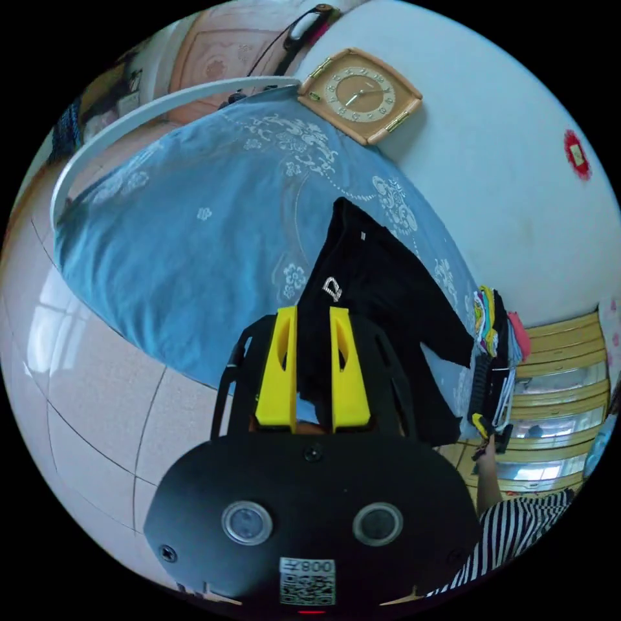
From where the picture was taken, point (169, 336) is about 16.5 cm away.
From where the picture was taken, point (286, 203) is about 26.8 cm away.
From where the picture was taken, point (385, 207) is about 42.4 cm away.
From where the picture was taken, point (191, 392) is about 53.4 cm away.
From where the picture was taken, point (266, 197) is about 25.1 cm away.
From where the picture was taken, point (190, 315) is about 17.8 cm away.
